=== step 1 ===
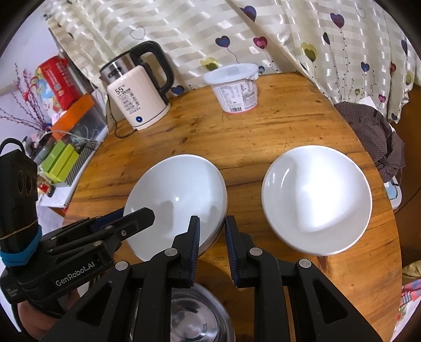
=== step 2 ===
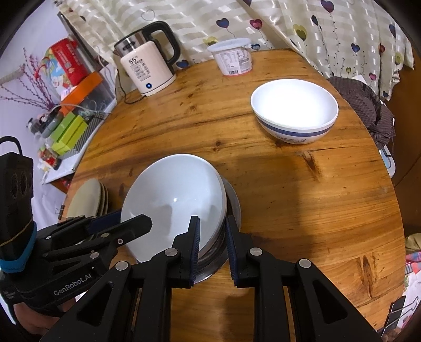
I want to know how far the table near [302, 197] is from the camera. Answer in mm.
159
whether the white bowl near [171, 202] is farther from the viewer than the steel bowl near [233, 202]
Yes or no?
yes
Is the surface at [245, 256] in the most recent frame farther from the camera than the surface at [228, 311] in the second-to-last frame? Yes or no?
no
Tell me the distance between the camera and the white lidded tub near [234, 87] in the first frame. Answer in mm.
269
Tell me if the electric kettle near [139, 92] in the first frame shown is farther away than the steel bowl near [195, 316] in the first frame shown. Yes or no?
yes
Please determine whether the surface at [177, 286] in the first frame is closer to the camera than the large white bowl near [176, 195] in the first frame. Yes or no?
yes
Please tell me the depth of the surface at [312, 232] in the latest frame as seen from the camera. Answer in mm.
136
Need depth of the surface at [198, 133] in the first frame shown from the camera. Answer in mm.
331
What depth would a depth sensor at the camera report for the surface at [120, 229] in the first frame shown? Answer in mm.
114
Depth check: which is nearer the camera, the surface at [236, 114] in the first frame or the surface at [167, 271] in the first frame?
surface at [167, 271] in the first frame
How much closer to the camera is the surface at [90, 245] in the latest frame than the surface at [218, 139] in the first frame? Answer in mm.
209
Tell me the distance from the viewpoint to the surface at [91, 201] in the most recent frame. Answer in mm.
251
